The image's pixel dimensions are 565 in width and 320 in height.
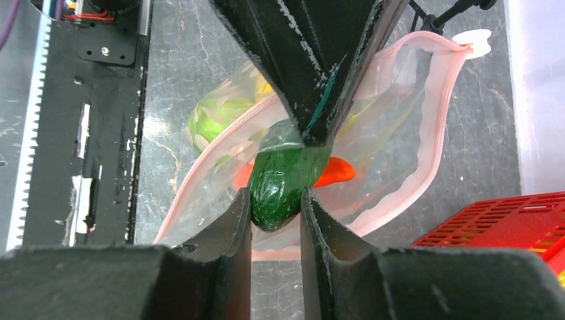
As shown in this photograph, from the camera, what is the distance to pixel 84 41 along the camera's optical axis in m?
0.380

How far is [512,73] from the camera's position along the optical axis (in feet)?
1.987

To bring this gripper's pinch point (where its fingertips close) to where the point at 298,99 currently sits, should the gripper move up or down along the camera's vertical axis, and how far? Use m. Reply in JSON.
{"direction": "up", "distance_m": 0.042}

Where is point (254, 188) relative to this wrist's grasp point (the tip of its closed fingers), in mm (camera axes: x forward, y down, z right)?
(-12, -4, -11)

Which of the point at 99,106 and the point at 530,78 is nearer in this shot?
the point at 99,106

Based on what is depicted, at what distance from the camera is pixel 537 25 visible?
59.0cm

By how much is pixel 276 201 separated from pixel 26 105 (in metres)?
0.399

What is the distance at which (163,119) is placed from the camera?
0.404 meters

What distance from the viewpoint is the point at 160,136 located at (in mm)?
400

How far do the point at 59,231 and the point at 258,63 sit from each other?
37.8 centimetres

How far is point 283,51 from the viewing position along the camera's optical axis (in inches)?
4.15

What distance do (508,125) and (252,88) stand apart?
1.756ft

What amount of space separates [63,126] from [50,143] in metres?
0.026

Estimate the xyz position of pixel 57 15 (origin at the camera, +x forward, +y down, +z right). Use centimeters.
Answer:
(38.0, -19.4, -29.8)

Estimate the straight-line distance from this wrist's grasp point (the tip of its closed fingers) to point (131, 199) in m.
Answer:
0.305

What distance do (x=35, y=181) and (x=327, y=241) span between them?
0.414m

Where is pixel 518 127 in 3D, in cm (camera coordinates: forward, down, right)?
(59.1, -7.0, 49.1)

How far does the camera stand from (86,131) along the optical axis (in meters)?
0.372

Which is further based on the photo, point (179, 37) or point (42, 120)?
point (179, 37)

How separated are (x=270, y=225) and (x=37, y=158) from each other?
0.369m

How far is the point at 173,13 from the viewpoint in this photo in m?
0.425

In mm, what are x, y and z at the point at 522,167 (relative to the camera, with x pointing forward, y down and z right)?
(579, 12, 489)

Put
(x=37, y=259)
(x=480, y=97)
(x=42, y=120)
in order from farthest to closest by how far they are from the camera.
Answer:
(x=480, y=97), (x=42, y=120), (x=37, y=259)

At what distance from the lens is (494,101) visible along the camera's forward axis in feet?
1.906

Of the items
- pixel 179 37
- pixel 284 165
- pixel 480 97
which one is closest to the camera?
pixel 284 165

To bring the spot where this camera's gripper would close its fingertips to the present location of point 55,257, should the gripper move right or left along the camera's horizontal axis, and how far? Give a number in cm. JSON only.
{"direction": "left", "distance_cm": 2.5}
